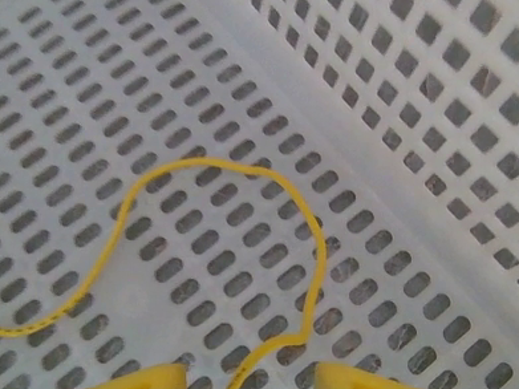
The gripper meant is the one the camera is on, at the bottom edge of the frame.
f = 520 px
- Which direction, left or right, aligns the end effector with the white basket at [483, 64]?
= right
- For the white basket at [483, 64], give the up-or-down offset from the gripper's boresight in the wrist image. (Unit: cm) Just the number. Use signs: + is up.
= +4.4
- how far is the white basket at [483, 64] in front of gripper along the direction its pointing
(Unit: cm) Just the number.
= 6.5
